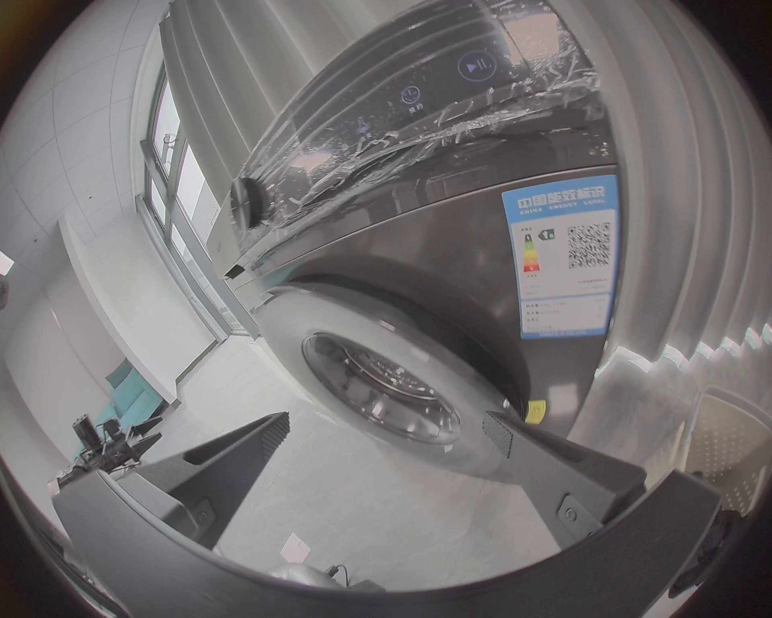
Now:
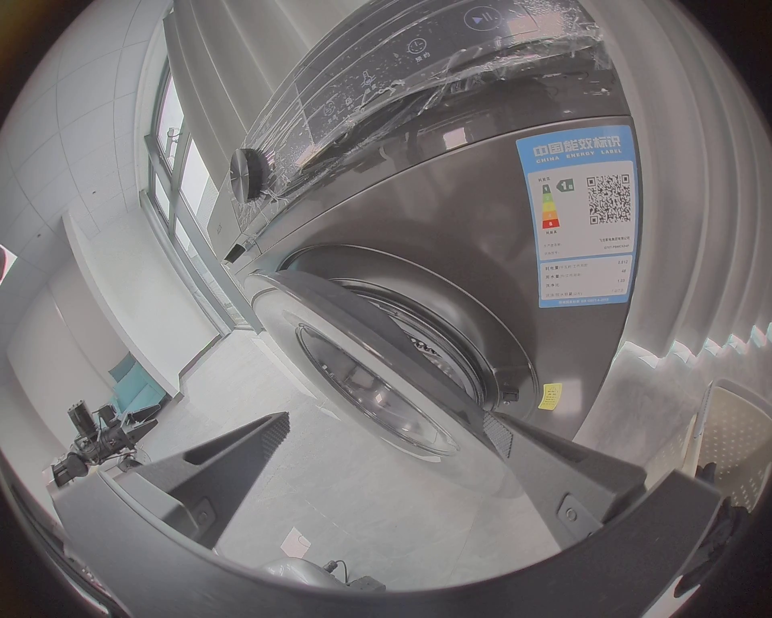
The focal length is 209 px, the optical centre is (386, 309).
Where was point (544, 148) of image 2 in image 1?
[528, 200]
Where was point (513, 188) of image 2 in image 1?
[497, 236]
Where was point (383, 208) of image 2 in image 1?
[378, 247]
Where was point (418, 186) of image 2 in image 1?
[409, 230]
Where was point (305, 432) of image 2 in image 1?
[303, 439]
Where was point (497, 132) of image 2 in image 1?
[485, 185]
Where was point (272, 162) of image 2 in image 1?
[271, 194]
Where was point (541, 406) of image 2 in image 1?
[527, 420]
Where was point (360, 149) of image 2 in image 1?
[355, 192]
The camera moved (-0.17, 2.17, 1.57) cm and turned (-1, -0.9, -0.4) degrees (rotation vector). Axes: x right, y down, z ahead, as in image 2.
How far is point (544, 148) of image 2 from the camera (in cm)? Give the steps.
Same point in image 1: (528, 200)
Lens distortion: too large to triangulate
Depth ≈ 7.3 cm
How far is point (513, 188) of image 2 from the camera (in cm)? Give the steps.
Same point in image 1: (497, 236)
Lens distortion: too large to triangulate
Depth ≈ 9.5 cm
